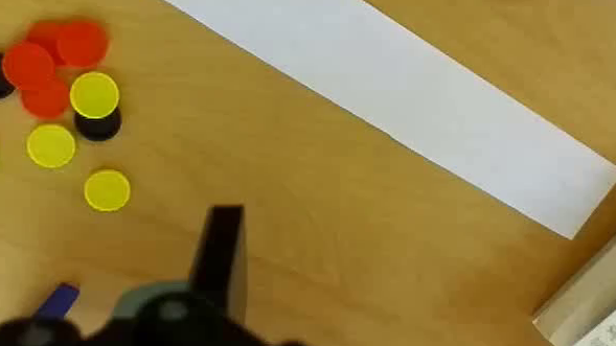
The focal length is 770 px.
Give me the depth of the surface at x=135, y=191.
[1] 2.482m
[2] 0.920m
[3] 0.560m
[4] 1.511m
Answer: 3
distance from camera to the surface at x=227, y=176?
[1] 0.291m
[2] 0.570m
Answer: 2
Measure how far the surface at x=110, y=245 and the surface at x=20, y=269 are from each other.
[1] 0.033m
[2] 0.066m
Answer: 2
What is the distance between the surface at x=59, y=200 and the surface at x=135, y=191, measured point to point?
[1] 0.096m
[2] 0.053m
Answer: 2
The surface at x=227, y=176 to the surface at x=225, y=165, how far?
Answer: 0.009m
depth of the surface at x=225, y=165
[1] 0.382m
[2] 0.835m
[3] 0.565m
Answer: 3
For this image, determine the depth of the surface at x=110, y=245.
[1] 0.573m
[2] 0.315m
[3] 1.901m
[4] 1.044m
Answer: 1
